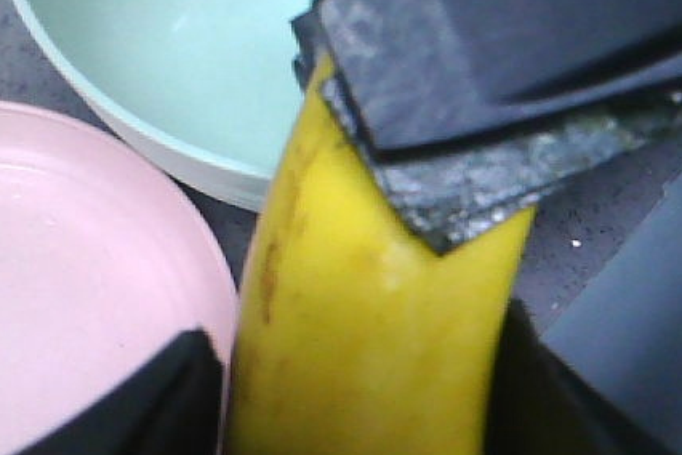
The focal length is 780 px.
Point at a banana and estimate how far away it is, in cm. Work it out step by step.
Position in the image: (367, 338)
Edges: (236, 341), (492, 361)
Span in pixels = √((492 - 236)² + (361 - 341)²) = 257 px
True span ≈ 3.6 cm
Depth = focal length × true span / span in pixels = 780 × 3.6 / 257 = 10.9 cm
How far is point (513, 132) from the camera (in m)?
0.098
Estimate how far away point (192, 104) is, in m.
0.301
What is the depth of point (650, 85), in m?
0.094
